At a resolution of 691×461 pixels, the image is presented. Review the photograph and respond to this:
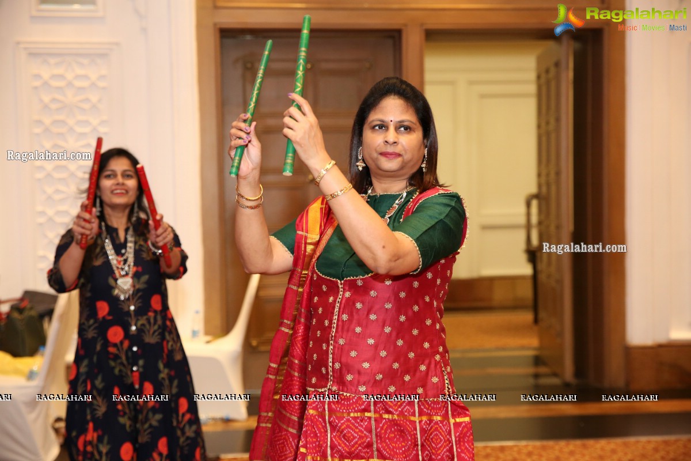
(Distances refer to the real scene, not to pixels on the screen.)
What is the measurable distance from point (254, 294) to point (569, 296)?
198 cm

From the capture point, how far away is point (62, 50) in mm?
3924

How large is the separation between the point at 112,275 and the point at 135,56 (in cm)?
178

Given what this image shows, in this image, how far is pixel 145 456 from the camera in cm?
262

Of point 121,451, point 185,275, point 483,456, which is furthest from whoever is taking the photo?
point 185,275

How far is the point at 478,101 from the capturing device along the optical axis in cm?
737

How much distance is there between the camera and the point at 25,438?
3049mm

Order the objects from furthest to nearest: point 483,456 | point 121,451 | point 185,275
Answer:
point 185,275
point 483,456
point 121,451

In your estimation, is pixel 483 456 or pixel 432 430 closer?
pixel 432 430

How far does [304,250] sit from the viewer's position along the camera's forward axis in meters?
1.64

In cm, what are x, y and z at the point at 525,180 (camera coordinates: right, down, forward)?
(194, -54, 750)

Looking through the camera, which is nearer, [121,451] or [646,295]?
[121,451]

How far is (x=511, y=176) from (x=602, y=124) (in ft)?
10.8

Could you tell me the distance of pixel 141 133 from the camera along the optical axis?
398 centimetres

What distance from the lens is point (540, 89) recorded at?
483 centimetres

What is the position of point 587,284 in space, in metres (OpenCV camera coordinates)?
(1.55, 0.34, 4.45)

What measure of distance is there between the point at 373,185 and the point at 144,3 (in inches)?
112

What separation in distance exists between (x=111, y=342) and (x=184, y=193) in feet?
4.98

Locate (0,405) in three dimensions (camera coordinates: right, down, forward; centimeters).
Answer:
(-148, 75, 300)

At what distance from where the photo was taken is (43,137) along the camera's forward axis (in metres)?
3.94

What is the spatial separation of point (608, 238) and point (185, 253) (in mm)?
2651

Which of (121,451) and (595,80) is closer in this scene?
(121,451)

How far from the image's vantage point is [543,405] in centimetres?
404
